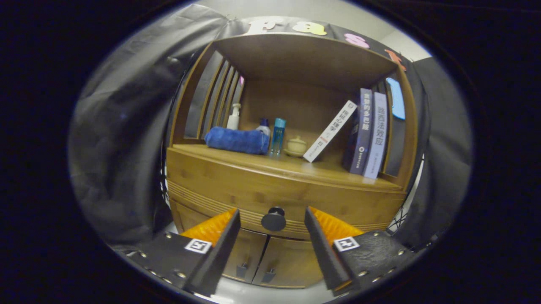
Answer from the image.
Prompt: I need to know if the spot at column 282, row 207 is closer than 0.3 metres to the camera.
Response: yes

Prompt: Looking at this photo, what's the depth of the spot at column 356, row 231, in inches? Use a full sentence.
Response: Seen from the camera, the spot at column 356, row 231 lies at a depth of 3.2 inches.

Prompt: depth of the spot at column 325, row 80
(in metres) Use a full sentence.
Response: The spot at column 325, row 80 sits 0.448 metres from the camera.

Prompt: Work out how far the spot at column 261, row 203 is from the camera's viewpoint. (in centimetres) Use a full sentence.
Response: The z-distance from the camera to the spot at column 261, row 203 is 22.0 centimetres.

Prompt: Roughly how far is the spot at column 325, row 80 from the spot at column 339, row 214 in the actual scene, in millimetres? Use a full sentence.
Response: A straight line from the spot at column 325, row 80 to the spot at column 339, row 214 would be 542 millimetres long.

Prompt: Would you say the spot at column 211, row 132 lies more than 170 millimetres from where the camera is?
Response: yes

